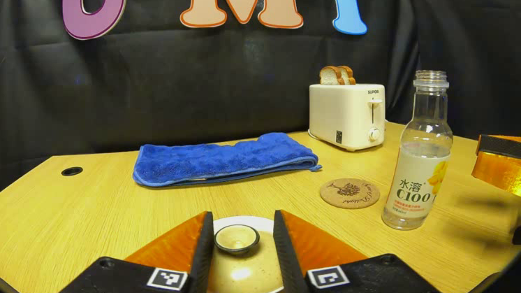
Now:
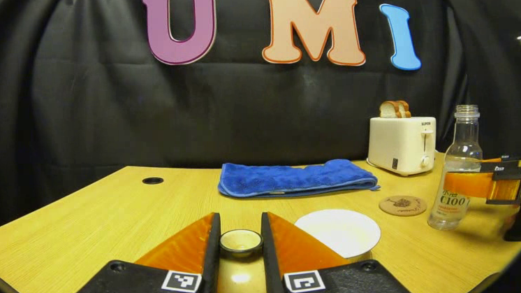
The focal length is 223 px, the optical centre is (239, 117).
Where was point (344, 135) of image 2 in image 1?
[280, 105]
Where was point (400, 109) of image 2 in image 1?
[343, 75]
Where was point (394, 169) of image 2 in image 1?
[338, 143]
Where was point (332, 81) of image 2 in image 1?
[264, 46]
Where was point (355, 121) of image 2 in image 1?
[291, 89]
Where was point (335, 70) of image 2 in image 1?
[267, 33]
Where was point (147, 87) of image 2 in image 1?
[62, 67]
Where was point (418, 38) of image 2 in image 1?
[365, 3]
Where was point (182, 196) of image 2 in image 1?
[97, 189]
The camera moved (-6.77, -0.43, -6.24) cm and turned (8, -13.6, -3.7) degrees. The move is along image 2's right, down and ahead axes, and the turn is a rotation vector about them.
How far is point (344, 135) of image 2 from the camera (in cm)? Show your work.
Match in image 1: (280, 105)
Lens distortion: too large to triangulate
Depth by eye ≈ 62.4 cm
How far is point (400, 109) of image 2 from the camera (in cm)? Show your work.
Match in image 1: (343, 75)
Lens distortion: too large to triangulate
Depth by eye ≈ 48.5 cm
